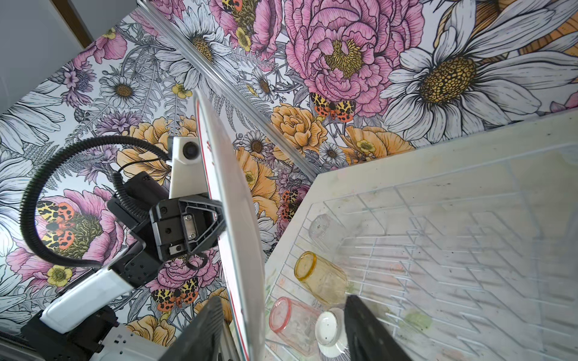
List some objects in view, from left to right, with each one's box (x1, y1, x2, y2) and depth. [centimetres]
- white wire dish rack: [266, 145, 578, 361]; 30.1 cm
- clear glass cup: [294, 251, 348, 306]; 41.2 cm

